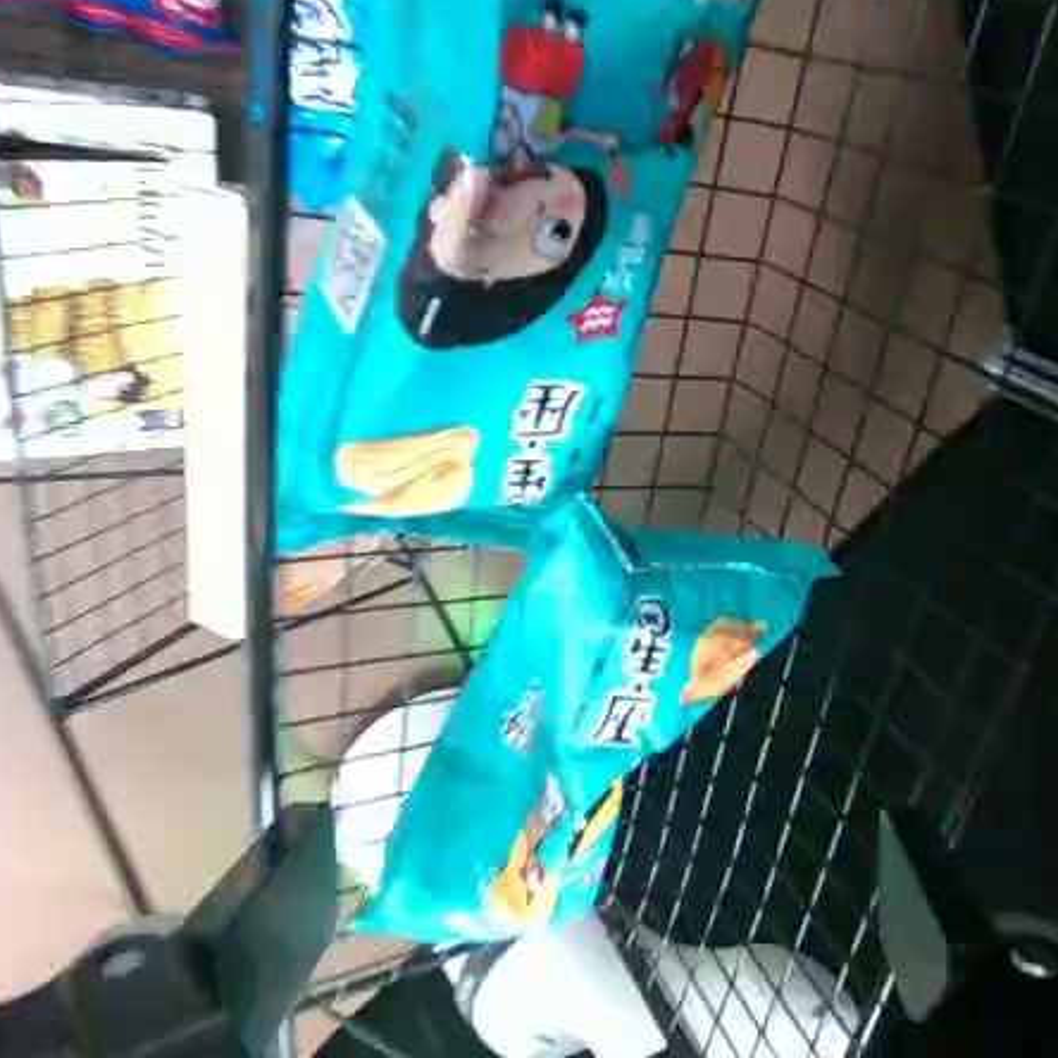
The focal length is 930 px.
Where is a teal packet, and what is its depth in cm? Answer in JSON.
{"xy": [542, 91], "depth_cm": 17.8}
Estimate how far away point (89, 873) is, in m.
0.589
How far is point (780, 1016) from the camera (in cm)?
45.0
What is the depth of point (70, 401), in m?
0.403
